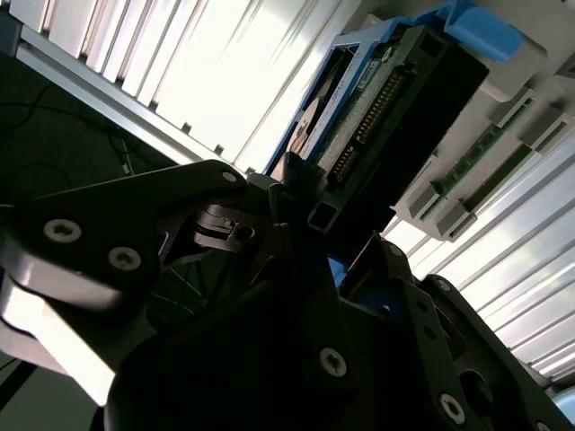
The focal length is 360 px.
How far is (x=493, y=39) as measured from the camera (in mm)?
100

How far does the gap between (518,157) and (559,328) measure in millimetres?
248

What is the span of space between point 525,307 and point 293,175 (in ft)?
1.360

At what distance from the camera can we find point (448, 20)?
0.338 ft

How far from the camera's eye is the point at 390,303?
10.0 centimetres

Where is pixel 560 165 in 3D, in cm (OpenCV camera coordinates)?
(26.2, -4.6, 33.7)

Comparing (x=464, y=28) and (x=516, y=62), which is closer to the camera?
(x=464, y=28)

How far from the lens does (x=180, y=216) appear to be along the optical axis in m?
0.095

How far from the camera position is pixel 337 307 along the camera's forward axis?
80 mm

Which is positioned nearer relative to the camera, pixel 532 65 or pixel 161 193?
pixel 161 193

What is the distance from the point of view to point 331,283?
0.087 metres

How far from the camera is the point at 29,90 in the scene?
49.53 inches

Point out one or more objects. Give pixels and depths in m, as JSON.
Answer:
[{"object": "disk", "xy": [387, 108], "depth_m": 0.114}]

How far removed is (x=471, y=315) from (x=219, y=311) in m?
0.083

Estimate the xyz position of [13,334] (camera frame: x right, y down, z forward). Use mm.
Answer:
(-60, 27, 78)

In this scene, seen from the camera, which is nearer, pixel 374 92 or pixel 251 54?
pixel 374 92

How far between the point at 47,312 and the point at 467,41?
0.125 m

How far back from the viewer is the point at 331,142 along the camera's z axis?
0.142 m
